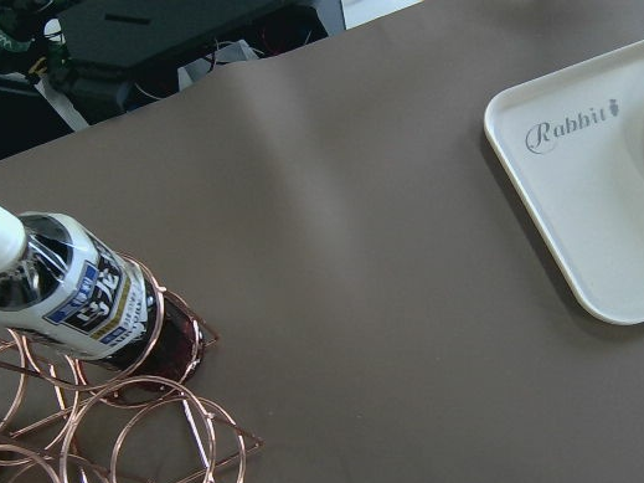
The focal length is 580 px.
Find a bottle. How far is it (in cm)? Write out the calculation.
Position in the image: (51, 282)
Edge pixels: (45, 343), (97, 238)
Span in the image = sqrt((97 - 45)^2 + (343 - 238)^2) = 117 px
Physical span ≈ 6.0 cm
Distance = focal length * physical span / span in the image = 580 * 6.0 / 117 = 29.7 cm
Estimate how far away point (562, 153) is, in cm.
47.3
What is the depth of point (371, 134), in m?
0.50
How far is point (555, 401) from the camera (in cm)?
40.9
